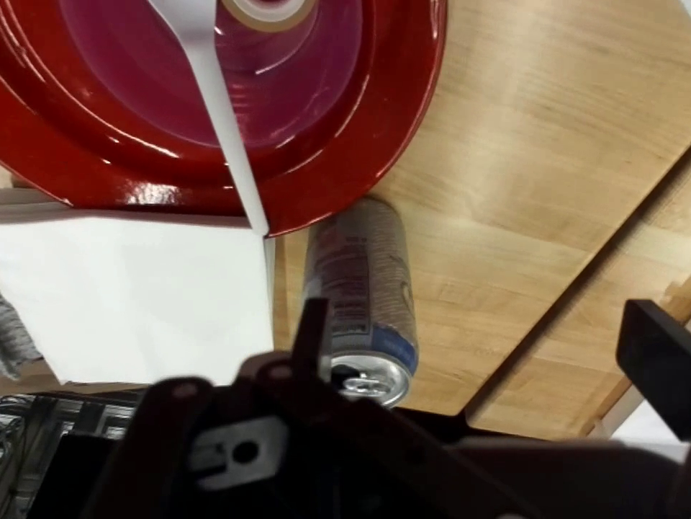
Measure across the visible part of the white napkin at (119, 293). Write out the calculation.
Actual size ≈ 16.5 cm
Endpoints: (2, 292), (272, 296)
Size in the image = √((272 - 2)² + (296 - 292)²) = 270 px
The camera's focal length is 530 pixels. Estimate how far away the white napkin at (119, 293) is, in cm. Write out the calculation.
Depth = focal length × actual size / size in the image = 530 × 16.5 / 270 = 32.4 cm
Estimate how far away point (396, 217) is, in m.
0.340
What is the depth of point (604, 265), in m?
0.390
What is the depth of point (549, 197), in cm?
34.2
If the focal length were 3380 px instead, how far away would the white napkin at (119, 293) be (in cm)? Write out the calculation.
Depth = focal length × actual size / size in the image = 3380 × 16.5 / 270 = 206.6 cm
